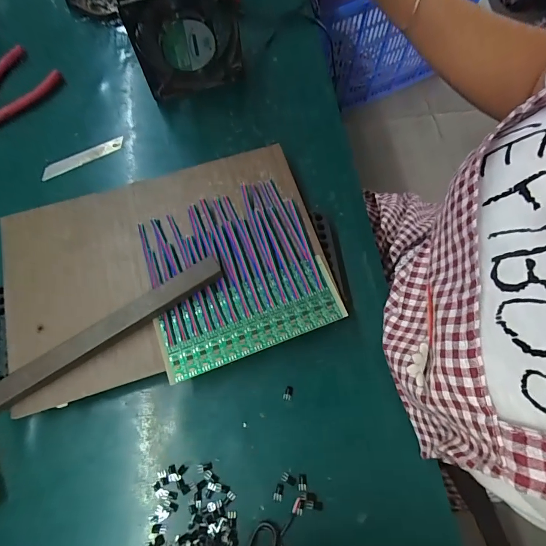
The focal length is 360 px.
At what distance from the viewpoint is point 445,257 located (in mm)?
259

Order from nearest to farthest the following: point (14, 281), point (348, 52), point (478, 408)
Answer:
point (478, 408) < point (14, 281) < point (348, 52)

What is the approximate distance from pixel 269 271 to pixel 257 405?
124mm

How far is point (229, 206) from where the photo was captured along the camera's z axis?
37.4cm

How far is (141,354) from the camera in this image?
32.2 cm

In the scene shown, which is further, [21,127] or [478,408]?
[21,127]

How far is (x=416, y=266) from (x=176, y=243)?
0.228 metres

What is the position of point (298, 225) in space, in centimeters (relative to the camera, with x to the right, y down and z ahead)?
(2.6, -4.8, 36.8)

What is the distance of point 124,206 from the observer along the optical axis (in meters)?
0.375

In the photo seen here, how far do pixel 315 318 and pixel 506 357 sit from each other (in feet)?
0.536

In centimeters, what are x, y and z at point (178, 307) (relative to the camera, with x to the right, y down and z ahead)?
(-8.7, 3.2, 33.5)

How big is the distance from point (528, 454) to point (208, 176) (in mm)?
345

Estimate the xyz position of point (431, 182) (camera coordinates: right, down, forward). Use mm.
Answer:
(597, -342, 1376)

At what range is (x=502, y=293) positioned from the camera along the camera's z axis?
20.0cm

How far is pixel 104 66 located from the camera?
19.28 inches

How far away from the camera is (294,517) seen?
30.0 cm

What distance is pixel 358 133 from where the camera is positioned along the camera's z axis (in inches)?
55.36

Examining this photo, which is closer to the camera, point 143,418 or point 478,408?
point 478,408

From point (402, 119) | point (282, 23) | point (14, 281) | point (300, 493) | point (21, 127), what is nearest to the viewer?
point (300, 493)

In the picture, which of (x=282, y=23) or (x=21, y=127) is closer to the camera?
(x=21, y=127)

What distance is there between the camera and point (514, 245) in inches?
8.27

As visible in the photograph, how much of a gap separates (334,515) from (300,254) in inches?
8.84

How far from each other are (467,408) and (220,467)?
0.212m
